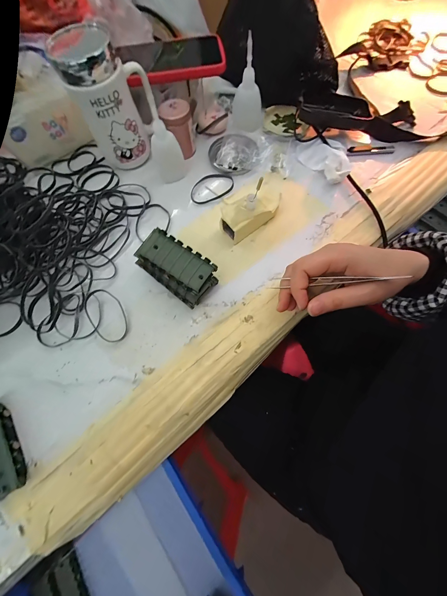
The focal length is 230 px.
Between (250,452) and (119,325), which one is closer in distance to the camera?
(119,325)

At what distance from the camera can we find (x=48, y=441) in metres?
0.254

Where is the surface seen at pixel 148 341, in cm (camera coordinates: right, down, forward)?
(-9.2, 5.3, 28.4)

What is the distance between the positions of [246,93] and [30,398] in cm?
50.9

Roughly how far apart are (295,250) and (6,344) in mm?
388

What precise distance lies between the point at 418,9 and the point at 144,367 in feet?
3.119

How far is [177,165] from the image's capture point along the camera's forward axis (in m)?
0.347

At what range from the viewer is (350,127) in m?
0.362

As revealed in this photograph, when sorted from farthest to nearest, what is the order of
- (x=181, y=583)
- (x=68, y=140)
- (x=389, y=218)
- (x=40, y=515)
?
1. (x=181, y=583)
2. (x=68, y=140)
3. (x=389, y=218)
4. (x=40, y=515)

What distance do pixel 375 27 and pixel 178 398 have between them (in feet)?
2.528

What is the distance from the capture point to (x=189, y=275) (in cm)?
25.8

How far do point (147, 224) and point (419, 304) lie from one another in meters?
0.351

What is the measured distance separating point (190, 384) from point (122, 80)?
386 mm

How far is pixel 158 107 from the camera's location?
0.347 m

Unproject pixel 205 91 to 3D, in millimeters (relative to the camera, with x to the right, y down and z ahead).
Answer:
(-32, -364, 405)

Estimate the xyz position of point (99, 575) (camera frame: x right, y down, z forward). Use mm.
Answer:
(-234, 523, 434)

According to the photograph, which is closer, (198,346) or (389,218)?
(198,346)

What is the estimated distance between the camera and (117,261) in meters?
0.322

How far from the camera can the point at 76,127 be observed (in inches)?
14.17

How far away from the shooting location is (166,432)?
24.4 cm

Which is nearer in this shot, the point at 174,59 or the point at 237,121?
the point at 237,121

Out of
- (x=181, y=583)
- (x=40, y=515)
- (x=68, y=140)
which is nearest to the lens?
(x=40, y=515)

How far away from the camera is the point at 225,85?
0.407 meters
